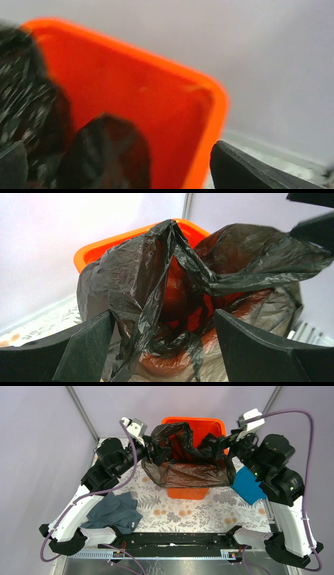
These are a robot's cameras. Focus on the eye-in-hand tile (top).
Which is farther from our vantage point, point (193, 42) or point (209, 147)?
point (193, 42)

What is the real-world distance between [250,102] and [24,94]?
62.0 centimetres

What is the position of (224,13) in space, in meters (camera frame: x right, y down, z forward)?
(0.110, -0.160, 0.665)

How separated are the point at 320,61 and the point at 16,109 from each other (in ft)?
1.98

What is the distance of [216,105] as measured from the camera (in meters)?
0.39

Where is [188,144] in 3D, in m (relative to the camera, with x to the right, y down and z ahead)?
(0.027, 0.065, 0.423)

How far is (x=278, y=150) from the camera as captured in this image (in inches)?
34.16

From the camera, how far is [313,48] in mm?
666

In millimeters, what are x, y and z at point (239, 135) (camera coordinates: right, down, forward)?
(188, 109, 876)

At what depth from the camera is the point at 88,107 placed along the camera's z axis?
50.0 centimetres

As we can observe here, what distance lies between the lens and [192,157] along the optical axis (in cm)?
36.1

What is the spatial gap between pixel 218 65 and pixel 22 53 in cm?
54.5

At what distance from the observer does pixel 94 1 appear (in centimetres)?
72.0

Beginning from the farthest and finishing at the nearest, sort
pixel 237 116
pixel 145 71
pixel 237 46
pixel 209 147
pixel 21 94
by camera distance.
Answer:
pixel 237 116 → pixel 237 46 → pixel 145 71 → pixel 209 147 → pixel 21 94

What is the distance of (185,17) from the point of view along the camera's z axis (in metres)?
0.69

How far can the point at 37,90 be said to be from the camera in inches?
10.71

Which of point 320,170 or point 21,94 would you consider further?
point 320,170

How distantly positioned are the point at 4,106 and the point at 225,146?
0.20m

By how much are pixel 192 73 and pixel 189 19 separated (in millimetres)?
293

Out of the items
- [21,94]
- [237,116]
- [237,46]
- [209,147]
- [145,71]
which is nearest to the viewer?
[21,94]

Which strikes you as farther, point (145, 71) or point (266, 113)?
point (266, 113)

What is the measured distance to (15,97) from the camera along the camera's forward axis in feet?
0.86

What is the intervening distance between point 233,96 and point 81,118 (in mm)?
409
